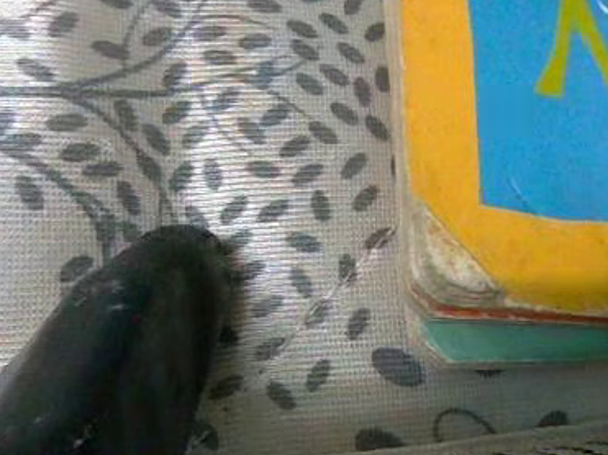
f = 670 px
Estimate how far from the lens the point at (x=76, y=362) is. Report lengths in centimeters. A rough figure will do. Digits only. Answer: 7
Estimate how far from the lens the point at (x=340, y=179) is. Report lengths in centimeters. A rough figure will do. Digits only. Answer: 11
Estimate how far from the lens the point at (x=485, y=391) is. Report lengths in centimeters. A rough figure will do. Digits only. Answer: 10
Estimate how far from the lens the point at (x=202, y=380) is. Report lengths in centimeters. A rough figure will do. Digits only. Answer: 9
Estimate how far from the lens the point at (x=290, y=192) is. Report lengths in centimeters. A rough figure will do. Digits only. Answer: 11
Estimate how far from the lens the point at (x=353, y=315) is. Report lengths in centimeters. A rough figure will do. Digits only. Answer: 10
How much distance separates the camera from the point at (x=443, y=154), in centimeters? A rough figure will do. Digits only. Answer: 10
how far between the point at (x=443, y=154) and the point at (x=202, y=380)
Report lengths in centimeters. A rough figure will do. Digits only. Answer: 5
